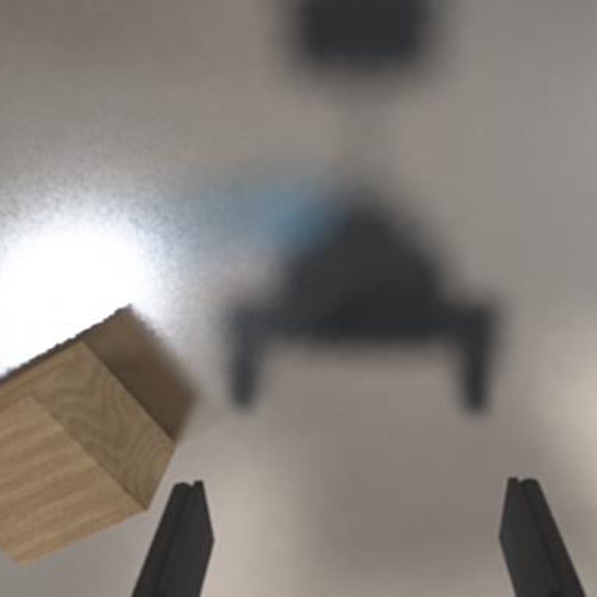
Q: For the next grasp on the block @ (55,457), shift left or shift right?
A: Left, that's it.
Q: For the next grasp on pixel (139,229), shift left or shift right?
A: Left, that's it.
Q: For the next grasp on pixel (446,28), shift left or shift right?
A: Right, that's it.
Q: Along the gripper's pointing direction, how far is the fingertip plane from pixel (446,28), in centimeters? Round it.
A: It's 3 centimeters.
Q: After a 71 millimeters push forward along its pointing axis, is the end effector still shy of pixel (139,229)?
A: No.
